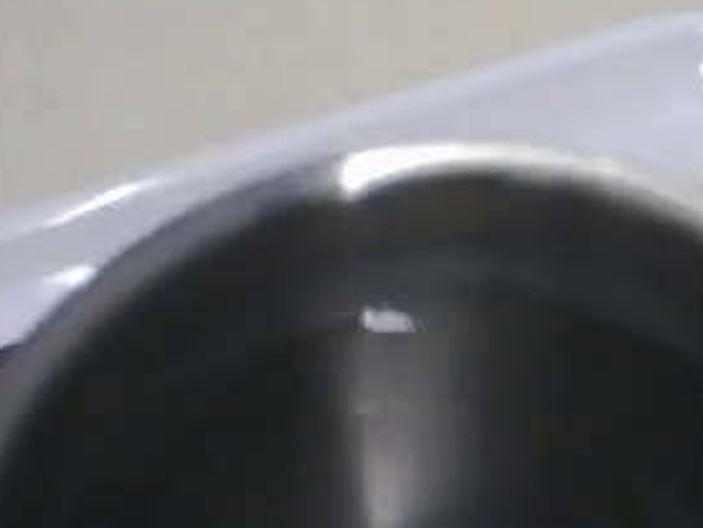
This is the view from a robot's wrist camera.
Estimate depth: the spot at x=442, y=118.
247 millimetres
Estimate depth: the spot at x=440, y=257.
120 millimetres
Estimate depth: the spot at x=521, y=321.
123 millimetres
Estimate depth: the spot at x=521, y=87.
251 millimetres
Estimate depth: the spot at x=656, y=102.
255 millimetres
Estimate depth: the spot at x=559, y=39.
277 millimetres
